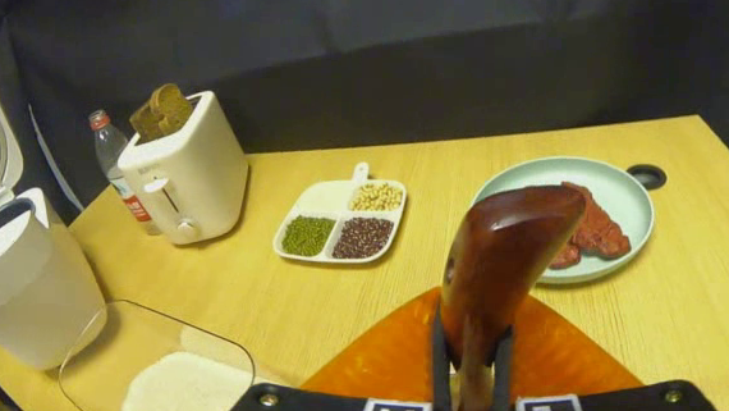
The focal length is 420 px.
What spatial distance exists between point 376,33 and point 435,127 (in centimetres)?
18.9

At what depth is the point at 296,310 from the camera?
0.44 metres

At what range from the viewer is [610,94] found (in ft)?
1.66

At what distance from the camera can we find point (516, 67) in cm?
52.4

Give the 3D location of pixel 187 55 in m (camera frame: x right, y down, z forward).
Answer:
(-0.343, -0.280, 0.666)

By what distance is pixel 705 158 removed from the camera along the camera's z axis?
39.8cm

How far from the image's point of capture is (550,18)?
1.509 ft

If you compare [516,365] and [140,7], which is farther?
[140,7]

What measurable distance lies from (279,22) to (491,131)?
1.273 ft

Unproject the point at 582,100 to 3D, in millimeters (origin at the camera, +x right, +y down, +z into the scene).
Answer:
(318, -167, 526)

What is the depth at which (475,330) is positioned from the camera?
0.333 ft

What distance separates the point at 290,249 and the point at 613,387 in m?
0.46

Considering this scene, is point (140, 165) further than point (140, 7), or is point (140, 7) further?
point (140, 7)

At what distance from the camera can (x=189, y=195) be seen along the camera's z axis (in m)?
0.52

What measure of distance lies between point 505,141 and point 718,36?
0.39m

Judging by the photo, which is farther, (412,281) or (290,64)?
(290,64)

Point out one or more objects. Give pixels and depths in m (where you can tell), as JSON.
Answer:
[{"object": "cooker", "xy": [19, 278]}, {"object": "cream toaster", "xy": [189, 173], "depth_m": 0.504}, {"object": "pale plate", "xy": [624, 192], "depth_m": 0.397}, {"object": "dark red-brown wooden spoon", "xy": [500, 250], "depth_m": 0.080}, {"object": "small bottle", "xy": [109, 154]}]

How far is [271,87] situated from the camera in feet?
2.18
